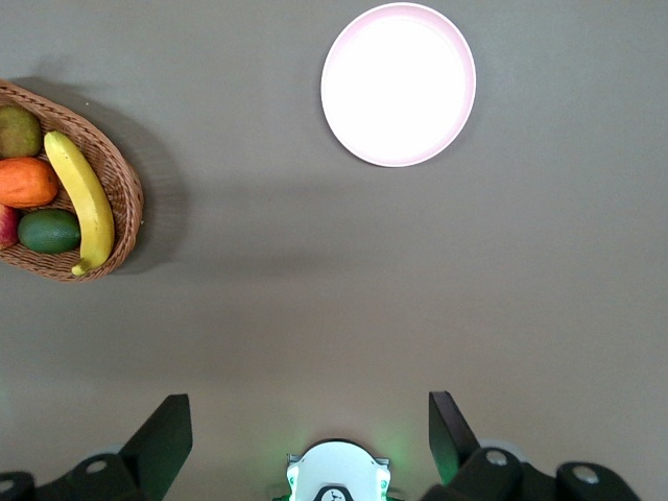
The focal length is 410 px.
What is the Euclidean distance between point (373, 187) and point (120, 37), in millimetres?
Best guess: 397 mm.
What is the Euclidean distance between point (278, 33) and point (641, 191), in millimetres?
Best guess: 541 mm.
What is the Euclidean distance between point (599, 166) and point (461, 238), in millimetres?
Best guess: 207 mm.
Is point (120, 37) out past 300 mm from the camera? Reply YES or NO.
YES
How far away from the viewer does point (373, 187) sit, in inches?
Somewhere near 22.8 in.
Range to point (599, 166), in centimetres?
Its depth is about 55.0 cm.
